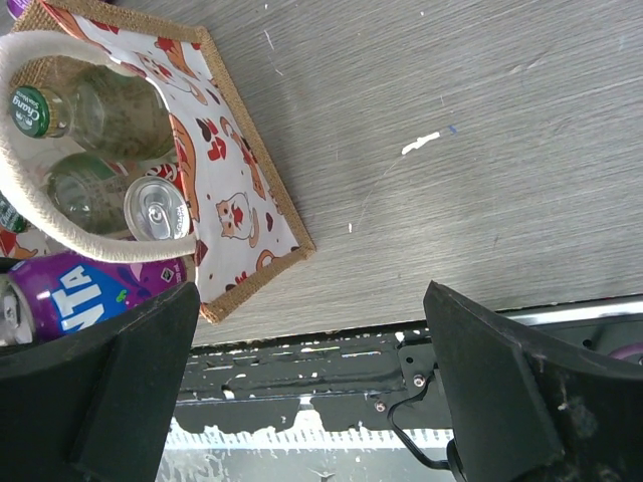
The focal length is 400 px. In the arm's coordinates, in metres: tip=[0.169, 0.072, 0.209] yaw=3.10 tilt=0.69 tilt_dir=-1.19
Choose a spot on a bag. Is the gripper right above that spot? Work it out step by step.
Bag: at (226, 168)
Going straight down, the gripper lands at: (391, 208)
Offset right in the picture ≈ -0.095 m
Offset up in the picture ≈ 0.038 m
Picture right, in the arm's axes = (cos(yaw), sin(yaw)) = (cos(3.10), sin(3.10)) = (-0.999, 0.042)
Picture up, in the arm's axes = (-sin(yaw), cos(yaw)) = (-0.042, -0.999)
Move = offset right * picture right + offset up * picture up = -0.095 * (-0.999, 0.042) + 0.038 * (-0.042, -0.999) = (0.093, -0.042) m
Goal = tip + move = (0.169, 0.072) + (0.093, -0.042) = (0.262, 0.030) m
Distance to move = sqrt(0.093^2 + (-0.042)^2) = 0.102 m
Lined up (within 0.02 m)? 0.102 >= 0.02, so no
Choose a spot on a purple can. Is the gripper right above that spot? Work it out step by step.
Purple can: at (67, 291)
Going straight down, the gripper lands at: (391, 208)
Offset right in the picture ≈ -0.169 m
Offset up in the picture ≈ -0.032 m
Picture right, in the arm's axes = (cos(yaw), sin(yaw)) = (cos(3.10), sin(3.10)) = (-0.999, 0.042)
Picture up, in the arm's axes = (-sin(yaw), cos(yaw)) = (-0.042, -0.999)
Move = offset right * picture right + offset up * picture up = -0.169 * (-0.999, 0.042) + (-0.032) * (-0.042, -0.999) = (0.170, 0.025) m
Goal = tip + move = (0.169, 0.072) + (0.170, 0.025) = (0.339, 0.097) m
Distance to move = sqrt(0.170^2 + 0.025^2) = 0.172 m
Lined up (within 0.02 m)? 0.172 >= 0.02, so no
